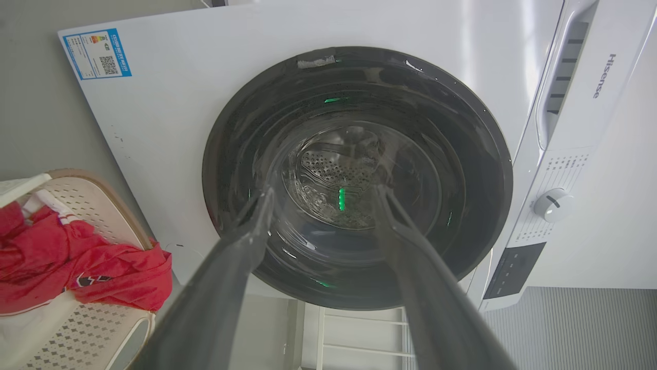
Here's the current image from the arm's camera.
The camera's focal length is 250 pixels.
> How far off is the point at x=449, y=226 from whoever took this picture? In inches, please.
16.7 in
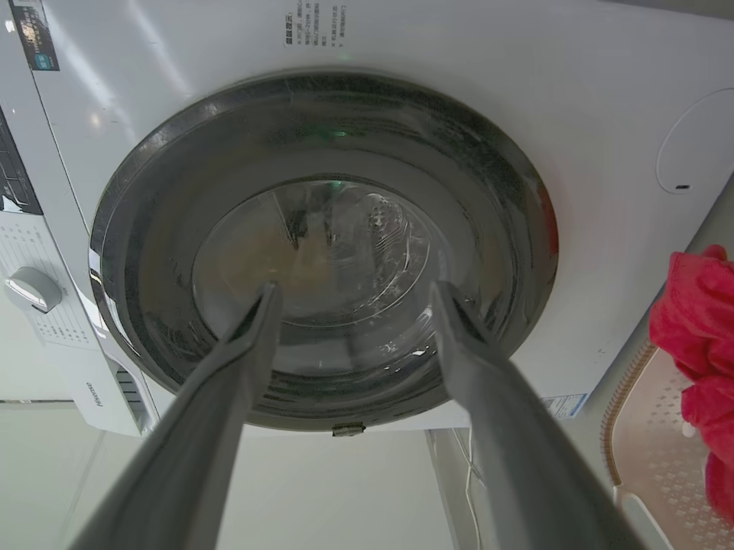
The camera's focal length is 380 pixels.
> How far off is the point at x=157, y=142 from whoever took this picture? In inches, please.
11.3 in
